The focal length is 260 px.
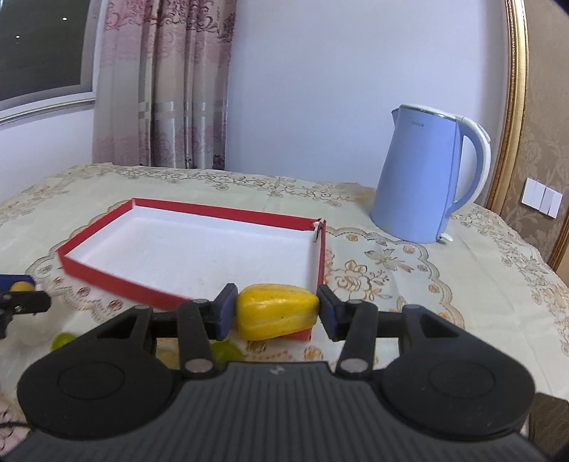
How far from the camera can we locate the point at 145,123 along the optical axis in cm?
87.8

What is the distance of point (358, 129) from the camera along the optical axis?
104.1 centimetres

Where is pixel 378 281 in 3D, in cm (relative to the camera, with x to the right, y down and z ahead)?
(12.9, 7.2, 31.3)

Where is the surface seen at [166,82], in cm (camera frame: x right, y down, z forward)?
(-41.9, -54.3, 84.3)

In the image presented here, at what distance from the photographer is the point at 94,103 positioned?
0.840m

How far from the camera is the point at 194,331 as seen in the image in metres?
0.073

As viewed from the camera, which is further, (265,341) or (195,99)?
(195,99)

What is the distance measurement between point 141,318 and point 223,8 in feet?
4.721

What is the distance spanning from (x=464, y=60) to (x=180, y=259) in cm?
107.5

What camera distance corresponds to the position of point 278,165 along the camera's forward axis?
1.294 metres

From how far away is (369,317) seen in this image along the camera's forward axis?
82mm

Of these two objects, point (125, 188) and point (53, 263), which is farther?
point (125, 188)

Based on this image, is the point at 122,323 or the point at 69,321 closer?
the point at 122,323

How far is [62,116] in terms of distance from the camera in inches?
28.92

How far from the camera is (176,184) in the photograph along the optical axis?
21.87 inches

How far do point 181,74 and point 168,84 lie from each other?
8.3cm

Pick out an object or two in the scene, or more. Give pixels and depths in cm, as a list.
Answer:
- ribbed yellow fruit [277, 315]: 11.9 cm
- red tray [117, 284]: 23.6 cm
- blue kettle [423, 178]: 38.8 cm

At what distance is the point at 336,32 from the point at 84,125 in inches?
45.30
